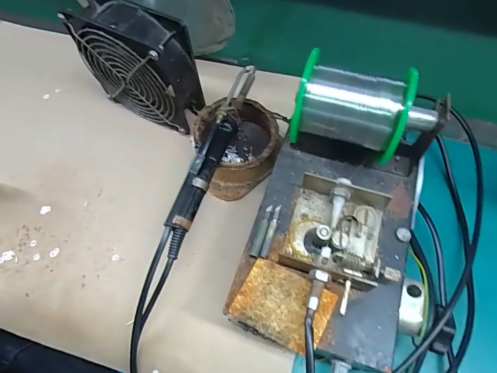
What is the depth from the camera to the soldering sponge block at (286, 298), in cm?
21.9
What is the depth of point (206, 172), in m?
0.293
